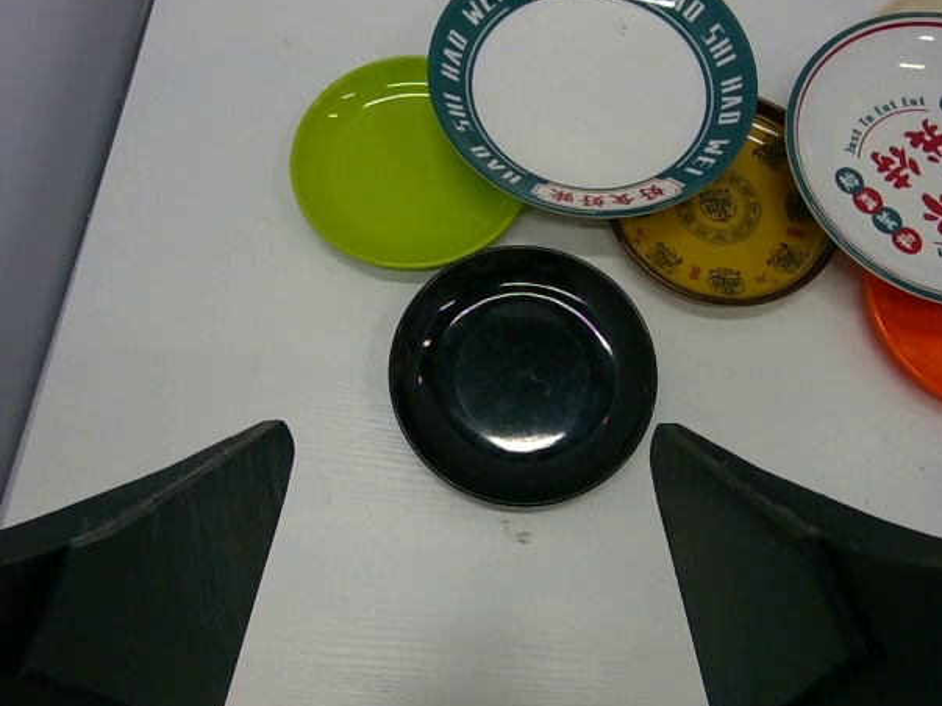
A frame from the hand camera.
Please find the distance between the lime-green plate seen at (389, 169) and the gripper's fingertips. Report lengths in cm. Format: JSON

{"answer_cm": 28.4}

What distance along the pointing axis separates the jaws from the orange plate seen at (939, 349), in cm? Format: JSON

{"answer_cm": 15.4}

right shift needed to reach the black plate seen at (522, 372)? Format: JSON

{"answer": true}

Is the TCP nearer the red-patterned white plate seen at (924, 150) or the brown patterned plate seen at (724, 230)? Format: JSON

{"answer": "brown patterned plate"}

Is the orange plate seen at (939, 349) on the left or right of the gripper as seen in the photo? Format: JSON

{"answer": "right"}

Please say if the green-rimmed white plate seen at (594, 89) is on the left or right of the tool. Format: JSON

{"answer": "right"}

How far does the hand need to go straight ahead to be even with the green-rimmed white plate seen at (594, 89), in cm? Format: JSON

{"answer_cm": 29.4}

